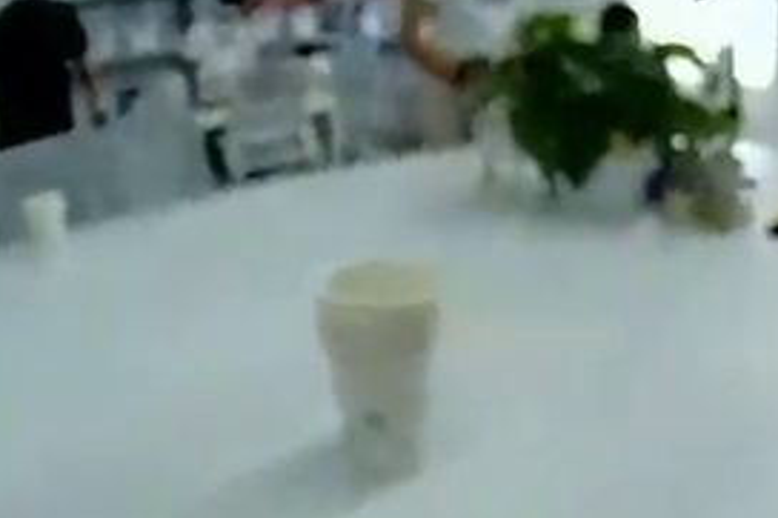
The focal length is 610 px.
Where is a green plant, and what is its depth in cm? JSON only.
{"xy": [579, 95], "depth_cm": 81.2}
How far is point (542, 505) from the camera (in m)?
0.360
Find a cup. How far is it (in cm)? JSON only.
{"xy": [384, 330], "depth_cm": 33.3}
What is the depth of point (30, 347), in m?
0.578
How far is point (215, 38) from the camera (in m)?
4.560
